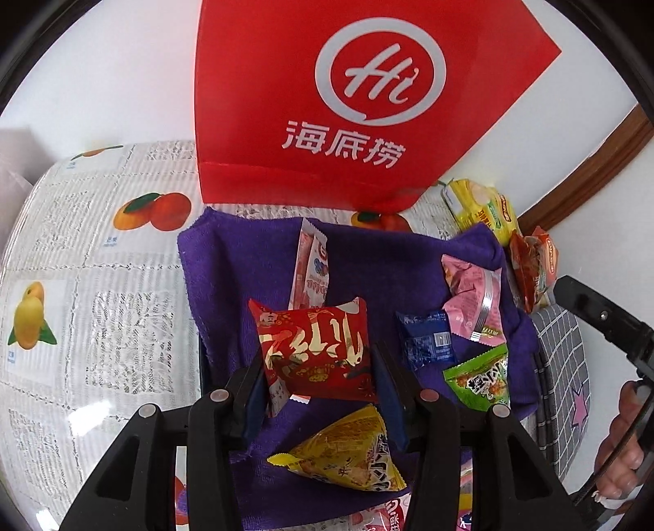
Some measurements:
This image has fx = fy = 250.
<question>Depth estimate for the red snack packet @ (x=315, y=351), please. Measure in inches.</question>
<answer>roughly 3.8 in</answer>
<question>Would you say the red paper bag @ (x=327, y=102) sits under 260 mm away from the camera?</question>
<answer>yes</answer>
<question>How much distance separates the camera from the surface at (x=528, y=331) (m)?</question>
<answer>roughly 0.217 m</answer>
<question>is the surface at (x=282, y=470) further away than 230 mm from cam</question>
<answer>no</answer>
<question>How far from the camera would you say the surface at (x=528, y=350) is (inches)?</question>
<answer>roughly 8.4 in</answer>
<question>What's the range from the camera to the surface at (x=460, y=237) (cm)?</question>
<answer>roughly 28.0 cm</answer>
